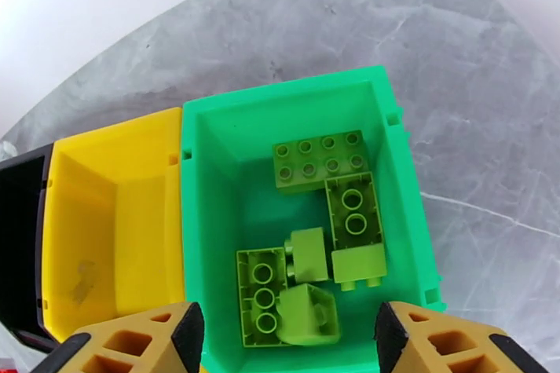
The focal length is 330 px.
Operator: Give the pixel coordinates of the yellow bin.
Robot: [114, 213]
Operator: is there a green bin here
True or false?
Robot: True.
